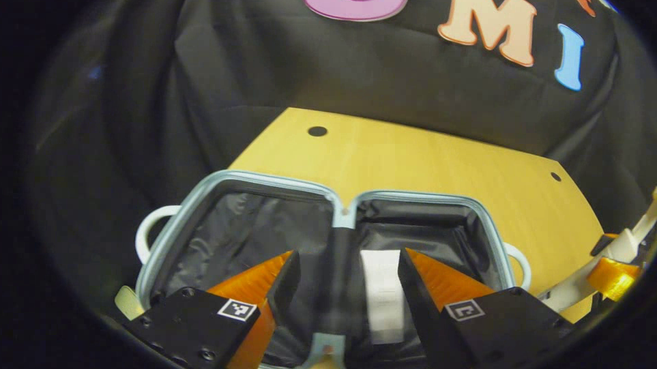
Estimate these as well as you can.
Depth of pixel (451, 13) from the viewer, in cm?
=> Approximately 31.1 centimeters.
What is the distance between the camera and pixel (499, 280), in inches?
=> About 7.8 inches from the camera.
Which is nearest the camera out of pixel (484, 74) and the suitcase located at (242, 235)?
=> That would be the suitcase located at (242, 235).
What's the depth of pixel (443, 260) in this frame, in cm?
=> It's roughly 28.1 centimeters from the lens.
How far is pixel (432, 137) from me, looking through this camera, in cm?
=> Maybe 59.2 centimeters.
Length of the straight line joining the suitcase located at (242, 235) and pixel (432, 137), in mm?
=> approx 584 millimeters
